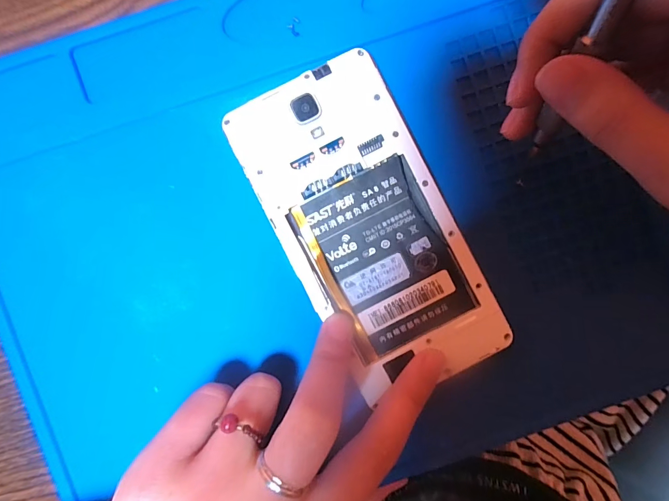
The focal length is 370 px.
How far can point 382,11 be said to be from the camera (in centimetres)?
15.6

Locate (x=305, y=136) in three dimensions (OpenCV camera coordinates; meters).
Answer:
(-0.011, -0.048, 0.154)

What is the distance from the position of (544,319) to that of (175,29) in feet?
0.677

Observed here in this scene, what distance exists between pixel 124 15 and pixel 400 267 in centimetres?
16.2

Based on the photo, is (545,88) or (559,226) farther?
(559,226)

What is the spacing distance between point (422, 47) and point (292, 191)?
3.34 inches

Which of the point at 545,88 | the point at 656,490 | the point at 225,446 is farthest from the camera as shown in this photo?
the point at 656,490

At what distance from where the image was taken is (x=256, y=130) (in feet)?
0.508

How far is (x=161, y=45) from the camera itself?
0.165 meters

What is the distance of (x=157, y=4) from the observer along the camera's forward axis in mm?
165

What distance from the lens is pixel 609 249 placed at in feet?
0.511

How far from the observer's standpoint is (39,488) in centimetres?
18.7

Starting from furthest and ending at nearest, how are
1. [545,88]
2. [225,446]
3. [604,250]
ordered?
[604,250]
[225,446]
[545,88]

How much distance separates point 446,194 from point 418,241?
0.082 ft

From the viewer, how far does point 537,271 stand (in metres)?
0.160

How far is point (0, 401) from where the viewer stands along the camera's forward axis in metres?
0.184

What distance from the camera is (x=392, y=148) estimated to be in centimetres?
15.3

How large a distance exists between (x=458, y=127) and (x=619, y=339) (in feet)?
0.394

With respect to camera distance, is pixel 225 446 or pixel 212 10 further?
pixel 212 10

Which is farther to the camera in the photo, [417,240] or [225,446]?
[417,240]

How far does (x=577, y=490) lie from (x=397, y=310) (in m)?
0.338

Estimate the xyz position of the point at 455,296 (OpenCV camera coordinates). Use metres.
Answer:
(0.054, 0.020, 0.159)

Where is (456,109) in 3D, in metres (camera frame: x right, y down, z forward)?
(0.055, -0.062, 0.157)
